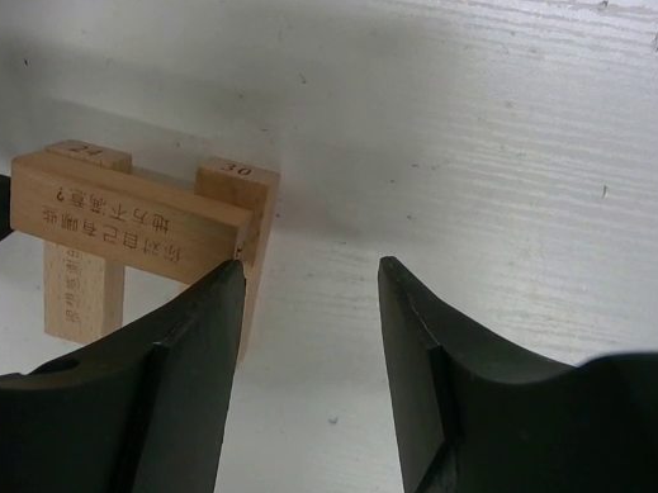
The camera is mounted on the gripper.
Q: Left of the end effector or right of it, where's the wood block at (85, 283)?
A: Left, as far as I can tell.
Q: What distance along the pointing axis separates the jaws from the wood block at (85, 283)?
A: It's 1.2 centimetres.
